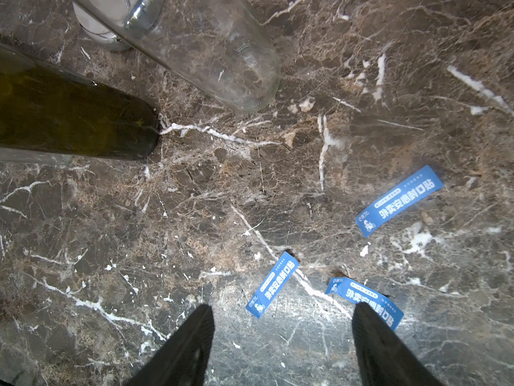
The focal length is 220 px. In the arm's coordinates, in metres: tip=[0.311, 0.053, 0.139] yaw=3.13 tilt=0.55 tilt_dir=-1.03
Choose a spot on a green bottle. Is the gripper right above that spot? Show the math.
Green bottle: at (43, 109)
Spot straight below the gripper: (323, 245)
Gap right in the image ≈ -0.209 m
Gap up in the image ≈ 0.111 m
Image right, in the arm's axes = (cos(yaw), sin(yaw)) = (cos(3.13), sin(3.13)) = (-1.000, 0.012)
Image up, in the arm's axes = (-sin(yaw), cos(yaw)) = (-0.012, -1.000)
Move = gap right × image right + gap up × image up = -0.209 × (-1.000, 0.012) + 0.111 × (-0.012, -1.000) = (0.208, -0.114) m
Target = tip + move = (0.311, 0.053) + (0.208, -0.114) = (0.519, -0.061) m
Distance to move = √(0.208² + (-0.114)²) = 0.237 m
Lined up (within 0.02 m)? 0.237 ≥ 0.02, so no
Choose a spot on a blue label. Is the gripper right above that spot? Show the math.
Blue label: at (422, 184)
Spot straight below the gripper: (323, 245)
Gap right in the image ≈ 0.084 m
Gap up in the image ≈ 0.058 m
Image right, in the arm's axes = (cos(yaw), sin(yaw)) = (cos(3.13), sin(3.13)) = (-1.000, 0.012)
Image up, in the arm's axes = (-sin(yaw), cos(yaw)) = (-0.012, -1.000)
Move = gap right × image right + gap up × image up = 0.084 × (-1.000, 0.012) + 0.058 × (-0.012, -1.000) = (-0.085, -0.057) m
Target = tip + move = (0.311, 0.053) + (-0.085, -0.057) = (0.226, -0.004) m
Distance to move = √((-0.085)² + (-0.057)²) = 0.102 m
Lined up (within 0.02 m)? 0.102 ≥ 0.02, so no
